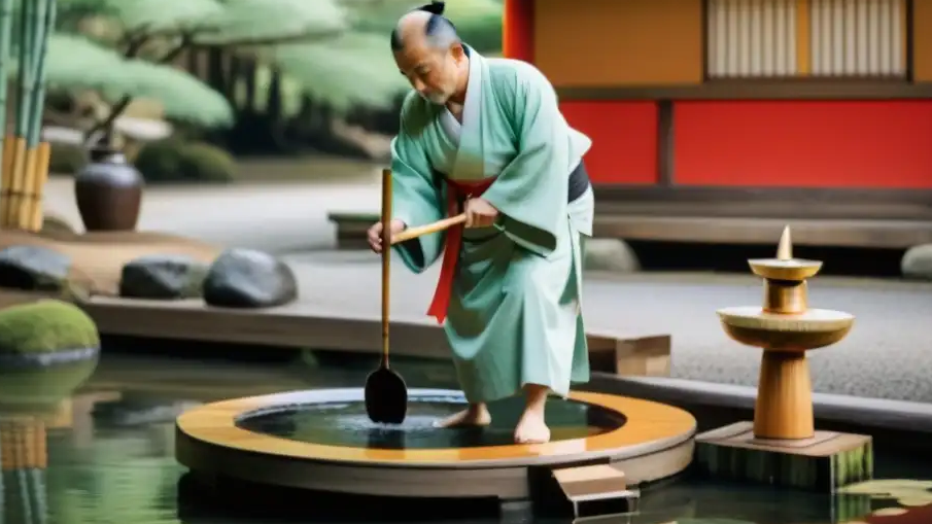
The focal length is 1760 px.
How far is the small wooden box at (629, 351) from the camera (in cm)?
809.4
